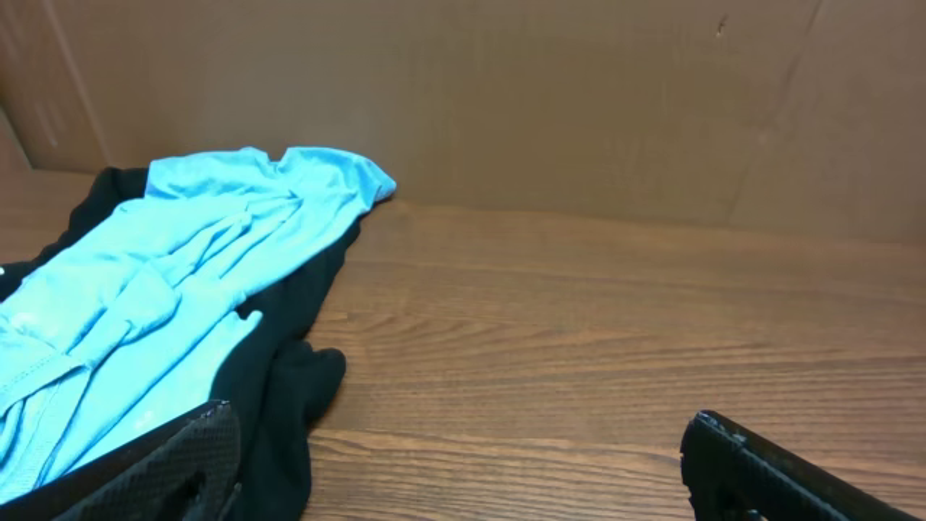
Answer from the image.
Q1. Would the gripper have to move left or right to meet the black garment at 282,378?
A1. left

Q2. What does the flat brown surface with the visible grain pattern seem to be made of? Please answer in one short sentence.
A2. It seems to be made of wood or a wood-look material.

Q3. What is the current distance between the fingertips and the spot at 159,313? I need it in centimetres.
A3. approx. 29.1 cm

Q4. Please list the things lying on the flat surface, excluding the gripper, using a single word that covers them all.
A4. Clothing

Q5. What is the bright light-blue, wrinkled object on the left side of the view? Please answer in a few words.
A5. A crumpled fabric item

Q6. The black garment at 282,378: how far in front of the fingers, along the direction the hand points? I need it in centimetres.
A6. approx. 15.3 cm

